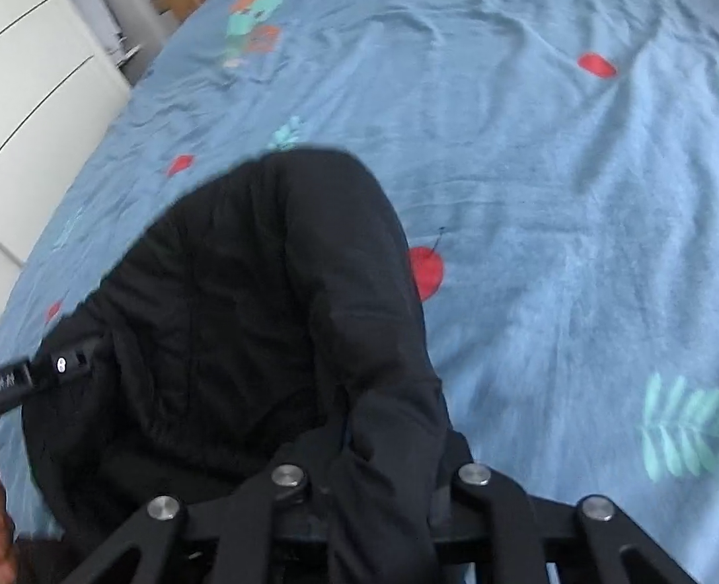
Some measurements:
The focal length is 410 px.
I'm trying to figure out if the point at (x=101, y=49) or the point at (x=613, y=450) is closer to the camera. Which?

The point at (x=613, y=450).

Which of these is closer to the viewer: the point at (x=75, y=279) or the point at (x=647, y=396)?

The point at (x=647, y=396).

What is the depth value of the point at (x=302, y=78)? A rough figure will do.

533 mm.

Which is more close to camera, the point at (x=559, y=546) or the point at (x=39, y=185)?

The point at (x=559, y=546).

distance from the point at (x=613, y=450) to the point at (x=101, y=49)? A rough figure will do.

1668 mm.

